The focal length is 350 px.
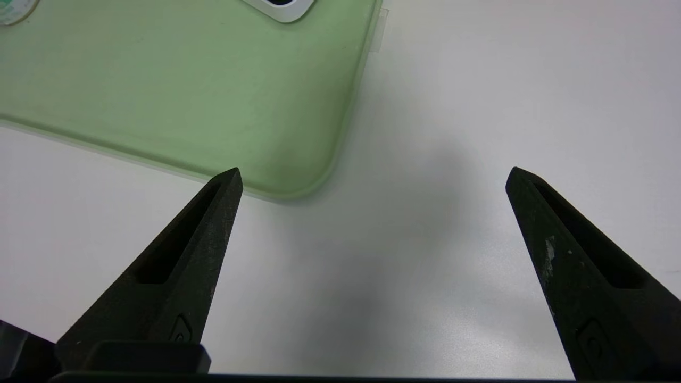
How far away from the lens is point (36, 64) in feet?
0.909

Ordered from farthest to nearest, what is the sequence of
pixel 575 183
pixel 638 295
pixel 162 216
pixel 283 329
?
pixel 162 216, pixel 283 329, pixel 575 183, pixel 638 295

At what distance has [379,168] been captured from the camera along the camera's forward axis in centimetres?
21.5

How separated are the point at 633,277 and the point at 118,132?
29.8 cm

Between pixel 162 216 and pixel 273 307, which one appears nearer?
pixel 273 307

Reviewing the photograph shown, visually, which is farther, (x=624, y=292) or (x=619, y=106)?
(x=619, y=106)

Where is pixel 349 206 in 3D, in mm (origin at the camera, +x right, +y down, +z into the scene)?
(4, 8, 215)

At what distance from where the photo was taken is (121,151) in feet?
0.825

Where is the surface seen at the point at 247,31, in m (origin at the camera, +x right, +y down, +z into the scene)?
(-0.068, -0.114, 0.242)

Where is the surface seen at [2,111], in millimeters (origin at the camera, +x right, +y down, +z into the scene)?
(-276, -66, 278)

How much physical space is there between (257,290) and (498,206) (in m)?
0.156

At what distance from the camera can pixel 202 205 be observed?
10.0 centimetres

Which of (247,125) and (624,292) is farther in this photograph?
(247,125)

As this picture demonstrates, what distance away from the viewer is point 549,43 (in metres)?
0.204

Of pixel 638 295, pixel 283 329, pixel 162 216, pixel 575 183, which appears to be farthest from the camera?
pixel 162 216

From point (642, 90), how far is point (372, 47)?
0.515 ft

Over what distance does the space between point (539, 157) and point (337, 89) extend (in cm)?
12.9

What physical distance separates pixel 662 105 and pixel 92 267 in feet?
1.234

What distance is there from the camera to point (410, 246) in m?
0.205

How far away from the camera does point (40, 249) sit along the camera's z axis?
25.8 centimetres

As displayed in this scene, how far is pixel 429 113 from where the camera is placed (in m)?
0.213

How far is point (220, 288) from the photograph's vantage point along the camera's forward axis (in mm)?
226

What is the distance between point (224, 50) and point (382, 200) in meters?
0.155
